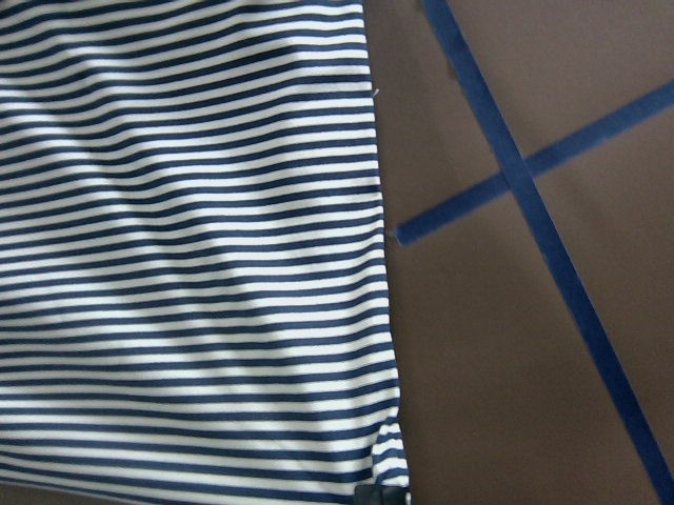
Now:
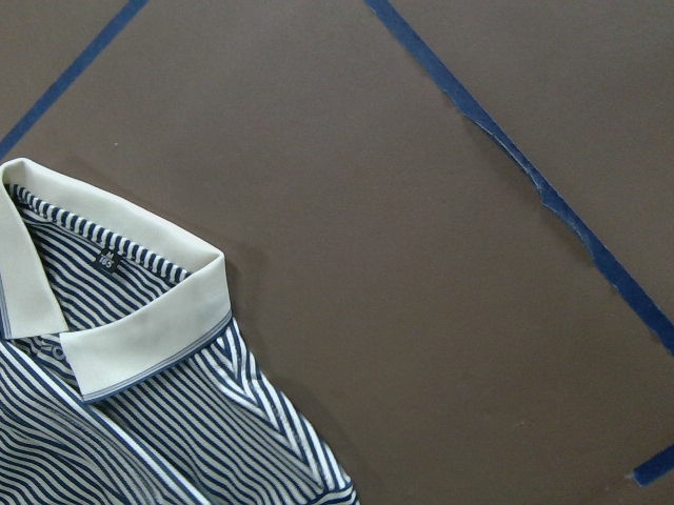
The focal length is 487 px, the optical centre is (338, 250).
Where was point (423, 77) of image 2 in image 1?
out of view
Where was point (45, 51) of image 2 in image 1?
out of view
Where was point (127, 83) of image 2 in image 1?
out of view
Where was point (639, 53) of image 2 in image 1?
out of view
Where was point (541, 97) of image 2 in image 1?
out of view
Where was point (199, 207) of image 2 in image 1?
out of view
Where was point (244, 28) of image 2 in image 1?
out of view
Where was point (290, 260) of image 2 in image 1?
out of view
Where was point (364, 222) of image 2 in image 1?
out of view
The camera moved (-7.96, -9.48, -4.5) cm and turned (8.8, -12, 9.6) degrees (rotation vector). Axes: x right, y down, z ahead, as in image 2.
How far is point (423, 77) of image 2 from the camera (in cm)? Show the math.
Match in image 1: out of view, so can't triangulate
Depth by eye ≈ 27.2 cm
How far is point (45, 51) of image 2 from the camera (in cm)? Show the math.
Match in image 1: out of view, so can't triangulate
Depth by eye ≈ 32.5 cm
